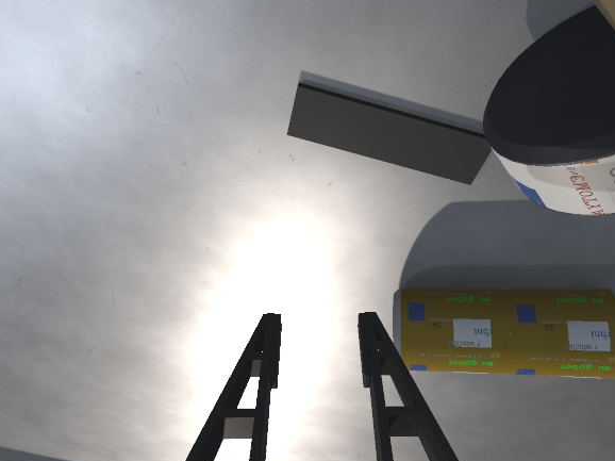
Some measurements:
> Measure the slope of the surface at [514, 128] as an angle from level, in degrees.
90
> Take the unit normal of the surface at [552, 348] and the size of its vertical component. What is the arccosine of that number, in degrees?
35
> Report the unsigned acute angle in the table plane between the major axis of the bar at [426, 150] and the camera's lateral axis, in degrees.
12
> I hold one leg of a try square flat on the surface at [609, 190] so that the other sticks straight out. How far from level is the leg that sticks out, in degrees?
71
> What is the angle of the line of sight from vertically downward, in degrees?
46
